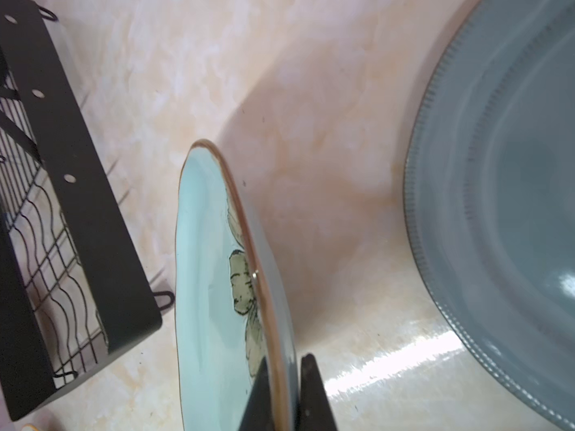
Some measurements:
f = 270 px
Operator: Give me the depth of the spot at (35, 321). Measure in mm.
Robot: That's 393 mm.
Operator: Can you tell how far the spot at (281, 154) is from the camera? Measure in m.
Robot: It's 0.201 m away.
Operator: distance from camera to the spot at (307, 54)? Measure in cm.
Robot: 18.5 cm.
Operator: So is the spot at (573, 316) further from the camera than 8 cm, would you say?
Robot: Yes.
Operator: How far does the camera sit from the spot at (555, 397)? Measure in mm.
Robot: Estimated at 127 mm.
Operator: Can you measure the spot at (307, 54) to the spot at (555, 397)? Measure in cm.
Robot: 22.0 cm
